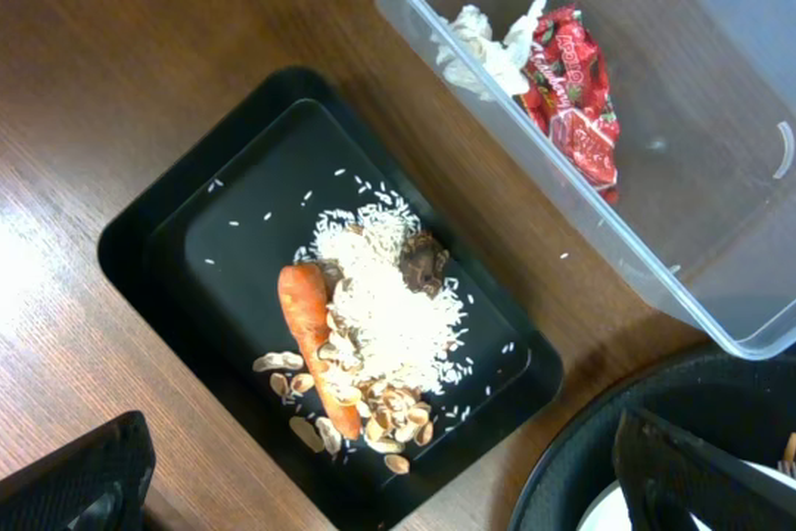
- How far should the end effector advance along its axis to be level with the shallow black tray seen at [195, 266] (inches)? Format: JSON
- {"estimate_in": 9.1}
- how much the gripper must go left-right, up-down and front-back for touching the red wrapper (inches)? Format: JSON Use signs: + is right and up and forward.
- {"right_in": 4.7, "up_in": 1.2, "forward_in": 10.3}
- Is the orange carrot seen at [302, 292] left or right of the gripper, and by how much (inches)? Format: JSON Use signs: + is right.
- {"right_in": -2.1}
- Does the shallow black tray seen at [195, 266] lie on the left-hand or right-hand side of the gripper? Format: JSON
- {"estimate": "left"}
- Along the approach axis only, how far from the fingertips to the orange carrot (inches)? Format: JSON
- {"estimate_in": 7.8}
